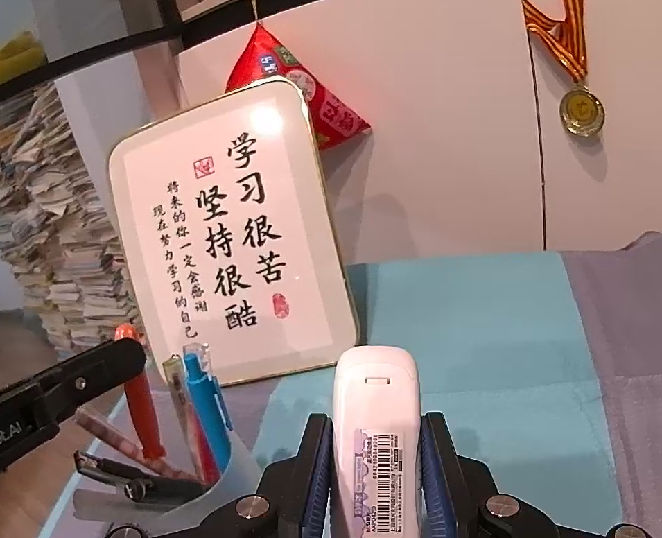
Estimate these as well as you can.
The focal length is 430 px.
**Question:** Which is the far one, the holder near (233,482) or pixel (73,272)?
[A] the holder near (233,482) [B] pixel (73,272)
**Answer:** B

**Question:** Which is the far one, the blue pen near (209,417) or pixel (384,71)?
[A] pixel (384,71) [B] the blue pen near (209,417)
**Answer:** A

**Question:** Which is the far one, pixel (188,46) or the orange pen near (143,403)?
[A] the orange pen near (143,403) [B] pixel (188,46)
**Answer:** B

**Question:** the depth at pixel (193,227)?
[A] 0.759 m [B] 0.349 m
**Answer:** B

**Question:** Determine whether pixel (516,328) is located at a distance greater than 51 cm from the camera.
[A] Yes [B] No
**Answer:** B

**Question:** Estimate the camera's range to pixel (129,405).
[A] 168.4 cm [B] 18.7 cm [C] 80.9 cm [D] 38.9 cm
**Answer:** B

